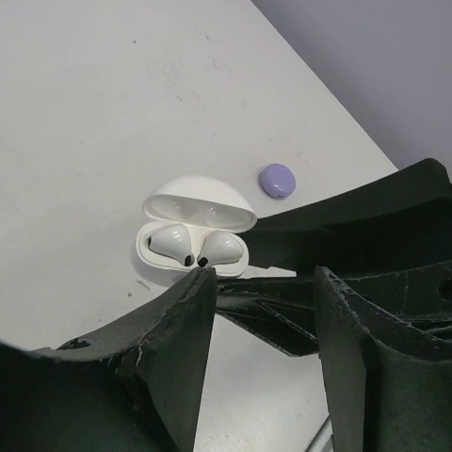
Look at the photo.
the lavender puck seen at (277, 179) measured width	4.9 centimeters
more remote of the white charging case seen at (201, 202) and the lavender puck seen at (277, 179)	The lavender puck
